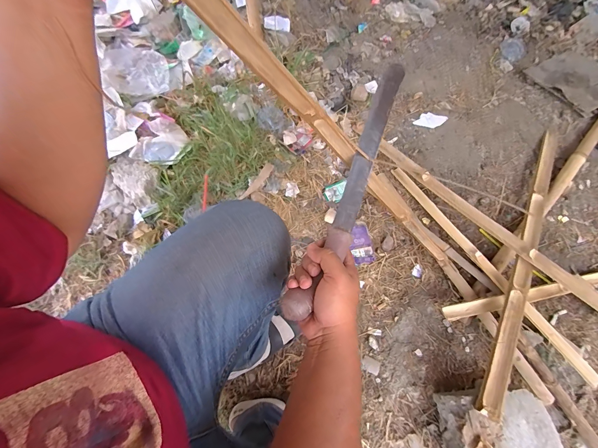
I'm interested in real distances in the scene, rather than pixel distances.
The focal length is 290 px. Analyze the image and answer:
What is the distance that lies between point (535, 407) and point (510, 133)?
0.776 meters

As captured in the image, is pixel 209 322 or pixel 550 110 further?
pixel 550 110

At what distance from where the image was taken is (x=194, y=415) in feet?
1.190

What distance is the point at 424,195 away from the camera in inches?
34.22

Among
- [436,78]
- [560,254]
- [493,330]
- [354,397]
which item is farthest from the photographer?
[436,78]

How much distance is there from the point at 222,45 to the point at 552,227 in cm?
123.6

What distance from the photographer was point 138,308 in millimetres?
385

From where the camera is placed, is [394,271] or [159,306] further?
[394,271]

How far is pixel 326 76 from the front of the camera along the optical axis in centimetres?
106.4

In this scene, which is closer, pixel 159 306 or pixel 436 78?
pixel 159 306

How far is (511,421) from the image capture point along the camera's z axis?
22.14 inches

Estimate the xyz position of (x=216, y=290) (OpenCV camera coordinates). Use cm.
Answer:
(-11.0, 8.9, 38.5)

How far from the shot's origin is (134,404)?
280 millimetres

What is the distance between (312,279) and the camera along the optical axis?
0.354 metres

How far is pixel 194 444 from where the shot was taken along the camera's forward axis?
13.64 inches

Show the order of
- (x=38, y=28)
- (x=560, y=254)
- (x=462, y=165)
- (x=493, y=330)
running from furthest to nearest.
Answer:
(x=462, y=165)
(x=560, y=254)
(x=493, y=330)
(x=38, y=28)

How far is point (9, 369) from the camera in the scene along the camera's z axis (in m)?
0.195

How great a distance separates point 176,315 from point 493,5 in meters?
1.609

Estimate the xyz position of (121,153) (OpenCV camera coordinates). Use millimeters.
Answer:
(-574, -229, 941)

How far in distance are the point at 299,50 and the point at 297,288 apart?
1031 mm

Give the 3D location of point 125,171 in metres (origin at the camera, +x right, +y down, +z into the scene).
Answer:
(-0.531, -0.162, 0.887)

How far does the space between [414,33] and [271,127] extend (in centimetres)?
71.3

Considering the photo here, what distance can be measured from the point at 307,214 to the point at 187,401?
1.973 ft
